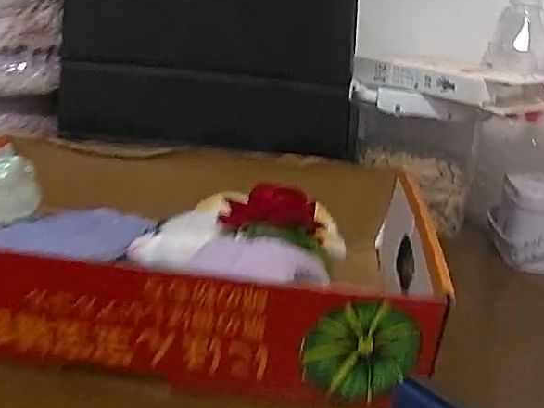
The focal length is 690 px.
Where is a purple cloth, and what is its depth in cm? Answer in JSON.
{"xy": [252, 259], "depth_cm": 34.4}
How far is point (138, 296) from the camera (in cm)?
34.1
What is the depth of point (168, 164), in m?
0.56
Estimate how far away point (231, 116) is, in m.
0.58
